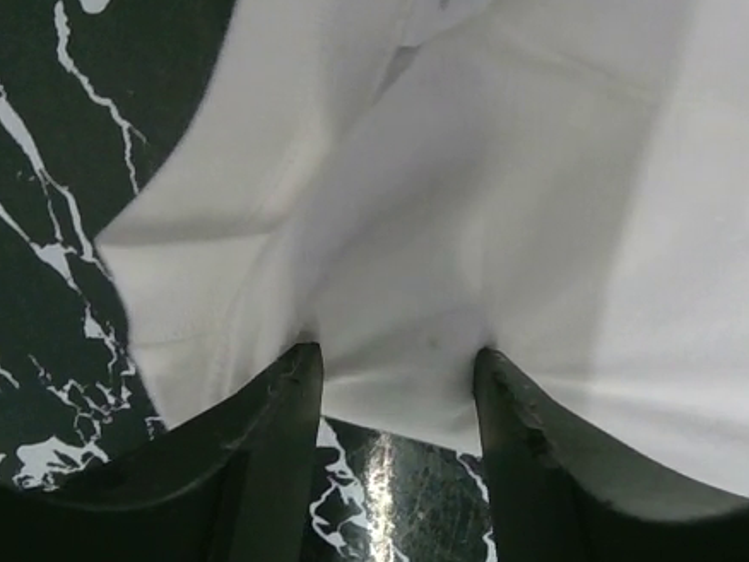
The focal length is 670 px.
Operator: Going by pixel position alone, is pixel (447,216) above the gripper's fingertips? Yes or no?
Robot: Yes
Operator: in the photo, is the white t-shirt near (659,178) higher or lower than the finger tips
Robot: Higher
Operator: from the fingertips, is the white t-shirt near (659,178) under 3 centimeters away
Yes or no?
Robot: No
